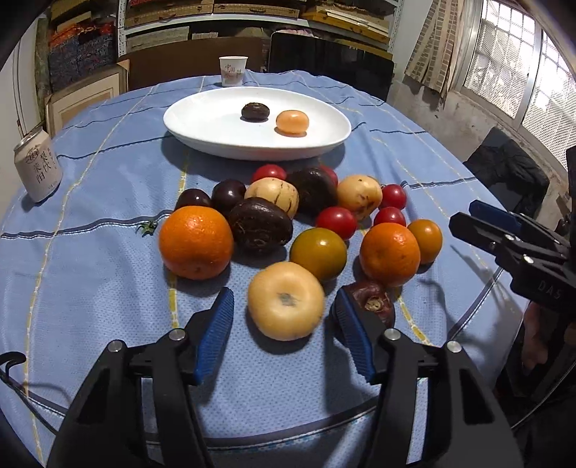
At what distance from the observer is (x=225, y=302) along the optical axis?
107 mm

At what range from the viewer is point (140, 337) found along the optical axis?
0.10 m

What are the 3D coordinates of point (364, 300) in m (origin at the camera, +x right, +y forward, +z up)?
(0.048, 0.122, -0.037)

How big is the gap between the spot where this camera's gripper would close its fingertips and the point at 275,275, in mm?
30

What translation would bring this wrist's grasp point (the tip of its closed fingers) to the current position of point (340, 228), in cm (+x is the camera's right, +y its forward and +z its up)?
(4.1, 2.7, 4.1)

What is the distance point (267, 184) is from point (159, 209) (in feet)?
0.33

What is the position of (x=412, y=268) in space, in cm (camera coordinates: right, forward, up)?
(8.4, 12.8, -2.1)

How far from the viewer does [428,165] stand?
312 mm

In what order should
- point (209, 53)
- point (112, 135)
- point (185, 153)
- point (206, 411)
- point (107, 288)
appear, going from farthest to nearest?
point (209, 53), point (112, 135), point (185, 153), point (107, 288), point (206, 411)

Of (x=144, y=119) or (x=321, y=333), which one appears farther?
(x=144, y=119)

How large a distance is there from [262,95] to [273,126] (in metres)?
0.12

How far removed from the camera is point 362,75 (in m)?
1.22

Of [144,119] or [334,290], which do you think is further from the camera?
[144,119]

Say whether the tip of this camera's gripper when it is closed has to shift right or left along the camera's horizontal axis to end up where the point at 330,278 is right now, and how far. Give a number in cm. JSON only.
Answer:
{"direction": "right", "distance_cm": 2.8}

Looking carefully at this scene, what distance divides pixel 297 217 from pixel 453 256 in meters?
0.17

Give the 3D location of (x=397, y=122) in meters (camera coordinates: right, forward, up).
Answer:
(0.266, 0.422, 0.270)

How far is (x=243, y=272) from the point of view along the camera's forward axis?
0.482 ft

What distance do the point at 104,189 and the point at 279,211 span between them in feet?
0.66

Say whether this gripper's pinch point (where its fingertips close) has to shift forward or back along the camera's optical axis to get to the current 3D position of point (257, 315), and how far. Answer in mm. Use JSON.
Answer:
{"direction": "back", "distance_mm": 30}

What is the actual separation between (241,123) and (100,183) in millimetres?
207

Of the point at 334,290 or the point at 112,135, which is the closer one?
the point at 334,290

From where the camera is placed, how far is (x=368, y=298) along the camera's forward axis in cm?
12.3

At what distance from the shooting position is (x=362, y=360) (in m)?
0.07

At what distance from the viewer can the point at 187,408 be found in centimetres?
4.2

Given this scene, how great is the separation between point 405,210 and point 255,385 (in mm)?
219

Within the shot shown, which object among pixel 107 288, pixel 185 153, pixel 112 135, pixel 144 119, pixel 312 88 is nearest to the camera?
pixel 107 288

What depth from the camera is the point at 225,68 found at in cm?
41.2
